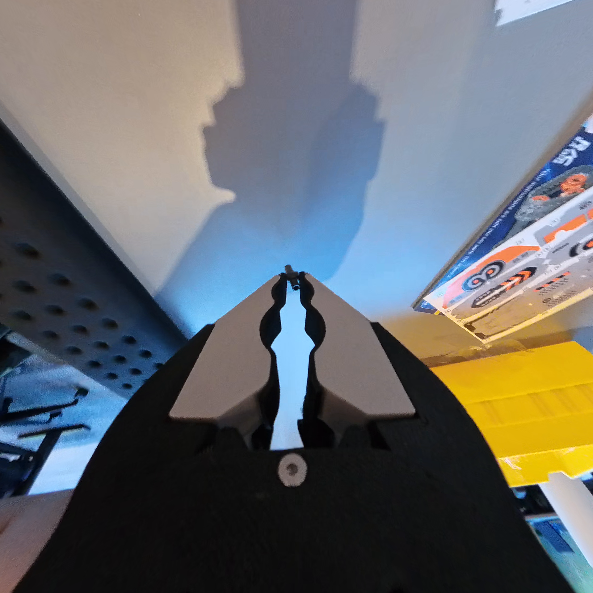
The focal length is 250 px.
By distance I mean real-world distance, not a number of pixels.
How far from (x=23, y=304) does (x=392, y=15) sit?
0.261 metres

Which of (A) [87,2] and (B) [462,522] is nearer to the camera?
(B) [462,522]

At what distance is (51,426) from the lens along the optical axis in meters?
1.862

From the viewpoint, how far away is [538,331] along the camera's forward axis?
275mm

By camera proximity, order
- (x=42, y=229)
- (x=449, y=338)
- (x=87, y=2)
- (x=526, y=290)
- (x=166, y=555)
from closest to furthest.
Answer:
(x=166, y=555) → (x=87, y=2) → (x=42, y=229) → (x=526, y=290) → (x=449, y=338)

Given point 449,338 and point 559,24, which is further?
point 449,338

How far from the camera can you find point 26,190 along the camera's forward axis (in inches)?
4.93

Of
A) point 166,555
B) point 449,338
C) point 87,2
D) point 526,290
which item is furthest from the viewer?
point 449,338

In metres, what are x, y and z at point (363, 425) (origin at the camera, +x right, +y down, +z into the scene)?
(0.017, 0.033, 0.063)

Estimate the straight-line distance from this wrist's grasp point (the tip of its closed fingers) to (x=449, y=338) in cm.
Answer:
21.5

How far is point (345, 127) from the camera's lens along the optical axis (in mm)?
130

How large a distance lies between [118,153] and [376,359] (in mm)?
160

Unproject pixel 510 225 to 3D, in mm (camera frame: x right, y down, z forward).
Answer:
(152, -50, 176)

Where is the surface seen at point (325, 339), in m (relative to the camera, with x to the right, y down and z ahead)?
(0.010, 0.015, 0.088)

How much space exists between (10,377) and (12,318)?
76.82 inches

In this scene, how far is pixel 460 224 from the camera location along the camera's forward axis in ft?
0.578

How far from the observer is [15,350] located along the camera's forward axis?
0.483m

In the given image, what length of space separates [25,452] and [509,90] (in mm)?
2199

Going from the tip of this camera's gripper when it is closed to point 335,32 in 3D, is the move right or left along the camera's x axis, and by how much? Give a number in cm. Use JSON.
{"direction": "right", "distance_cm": 1.8}

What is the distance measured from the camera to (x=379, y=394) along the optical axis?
69 mm

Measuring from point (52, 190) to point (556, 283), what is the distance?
37.7cm

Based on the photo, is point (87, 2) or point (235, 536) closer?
point (235, 536)

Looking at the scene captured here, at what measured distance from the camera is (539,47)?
0.375 ft

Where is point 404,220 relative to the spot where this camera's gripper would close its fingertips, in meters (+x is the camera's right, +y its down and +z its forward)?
(0.075, -0.039, 0.017)

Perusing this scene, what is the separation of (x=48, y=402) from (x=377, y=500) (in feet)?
7.783

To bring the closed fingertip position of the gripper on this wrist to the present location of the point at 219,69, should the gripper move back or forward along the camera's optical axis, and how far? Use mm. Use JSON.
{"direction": "back", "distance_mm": 42}

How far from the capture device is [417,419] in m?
0.063
